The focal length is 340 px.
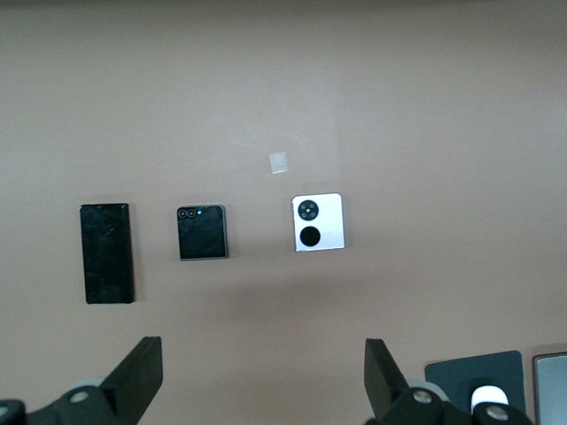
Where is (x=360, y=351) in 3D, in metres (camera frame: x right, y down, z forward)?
(0.119, 0.217, 0.551)

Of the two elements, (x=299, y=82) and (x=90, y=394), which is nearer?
(x=90, y=394)

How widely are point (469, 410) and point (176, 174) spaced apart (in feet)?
1.977

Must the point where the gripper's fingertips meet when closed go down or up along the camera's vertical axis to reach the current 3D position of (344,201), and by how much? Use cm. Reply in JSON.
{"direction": "up", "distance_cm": 8.5}

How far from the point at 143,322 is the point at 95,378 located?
0.374ft

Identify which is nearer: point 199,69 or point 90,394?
point 90,394

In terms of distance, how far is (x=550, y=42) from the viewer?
510 millimetres

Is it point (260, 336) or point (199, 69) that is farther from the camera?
point (260, 336)

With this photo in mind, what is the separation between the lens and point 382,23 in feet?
1.660

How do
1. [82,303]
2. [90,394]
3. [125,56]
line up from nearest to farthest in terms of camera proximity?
[90,394], [125,56], [82,303]

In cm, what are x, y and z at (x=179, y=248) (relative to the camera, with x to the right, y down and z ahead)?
(-16.5, 4.9, 52.9)

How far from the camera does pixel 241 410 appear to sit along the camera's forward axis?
55.9cm

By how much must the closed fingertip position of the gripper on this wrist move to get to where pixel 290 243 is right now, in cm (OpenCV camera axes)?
(1.6, -2.1, 37.2)

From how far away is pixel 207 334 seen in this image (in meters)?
0.548

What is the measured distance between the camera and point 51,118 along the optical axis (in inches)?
20.24

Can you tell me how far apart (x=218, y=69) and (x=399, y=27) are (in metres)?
0.276

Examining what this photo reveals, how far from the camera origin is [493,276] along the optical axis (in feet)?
1.783

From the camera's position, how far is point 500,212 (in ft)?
1.751

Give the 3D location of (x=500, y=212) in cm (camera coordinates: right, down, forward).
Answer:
(33.6, -0.7, 53.4)

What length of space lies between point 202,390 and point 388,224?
401mm

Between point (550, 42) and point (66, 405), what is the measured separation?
69.2 cm

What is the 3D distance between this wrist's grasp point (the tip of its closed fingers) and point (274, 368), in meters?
0.430

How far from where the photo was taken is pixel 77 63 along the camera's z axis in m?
0.507

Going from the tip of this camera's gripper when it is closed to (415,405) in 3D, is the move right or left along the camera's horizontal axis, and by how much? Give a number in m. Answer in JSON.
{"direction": "right", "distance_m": 0.048}

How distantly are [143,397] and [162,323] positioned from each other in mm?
448

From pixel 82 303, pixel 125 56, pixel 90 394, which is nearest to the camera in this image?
pixel 90 394

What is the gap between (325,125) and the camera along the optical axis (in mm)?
519
